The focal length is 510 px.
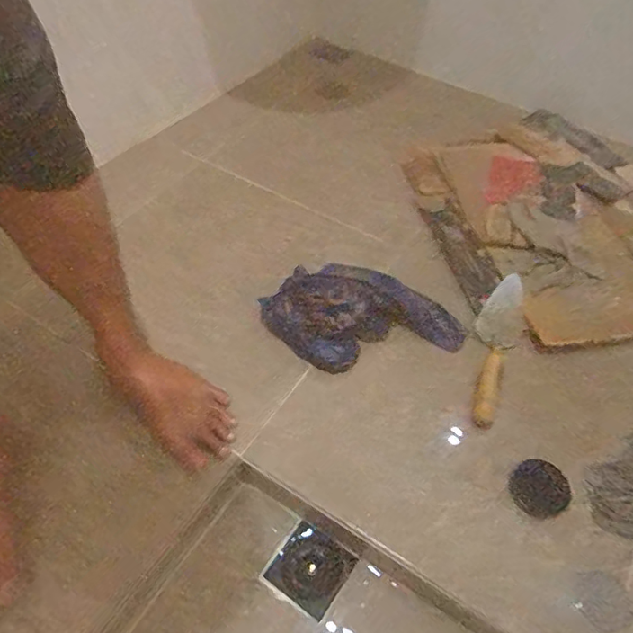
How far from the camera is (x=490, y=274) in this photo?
93.8 cm

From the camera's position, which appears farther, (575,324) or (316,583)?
(575,324)

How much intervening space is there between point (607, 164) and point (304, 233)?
75.8 centimetres

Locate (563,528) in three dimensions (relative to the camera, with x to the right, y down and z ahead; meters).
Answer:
(0.332, 0.285, 0.687)

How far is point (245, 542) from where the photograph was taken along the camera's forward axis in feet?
2.39

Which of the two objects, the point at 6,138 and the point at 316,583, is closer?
the point at 6,138

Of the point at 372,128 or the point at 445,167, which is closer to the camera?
the point at 445,167

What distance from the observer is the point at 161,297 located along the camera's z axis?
0.89 m

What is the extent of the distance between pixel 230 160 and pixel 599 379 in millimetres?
854

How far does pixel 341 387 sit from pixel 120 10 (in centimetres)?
93.0

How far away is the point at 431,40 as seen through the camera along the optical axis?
1.44 metres

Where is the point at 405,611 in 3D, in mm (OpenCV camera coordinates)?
(121, 399, 688)

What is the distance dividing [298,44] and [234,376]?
3.138 feet

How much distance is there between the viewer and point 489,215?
100.5 cm

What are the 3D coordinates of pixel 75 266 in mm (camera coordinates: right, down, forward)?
(-288, -59, 614)

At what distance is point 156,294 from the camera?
0.90 metres

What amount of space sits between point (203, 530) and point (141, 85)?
3.154ft

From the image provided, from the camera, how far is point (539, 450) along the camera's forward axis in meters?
0.74

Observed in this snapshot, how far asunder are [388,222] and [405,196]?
0.272ft

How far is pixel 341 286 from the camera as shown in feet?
2.75

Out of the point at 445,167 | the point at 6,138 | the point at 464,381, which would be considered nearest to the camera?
the point at 6,138

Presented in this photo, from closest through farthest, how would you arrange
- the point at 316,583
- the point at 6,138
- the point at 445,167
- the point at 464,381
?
1. the point at 6,138
2. the point at 316,583
3. the point at 464,381
4. the point at 445,167

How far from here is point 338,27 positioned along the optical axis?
1421 millimetres
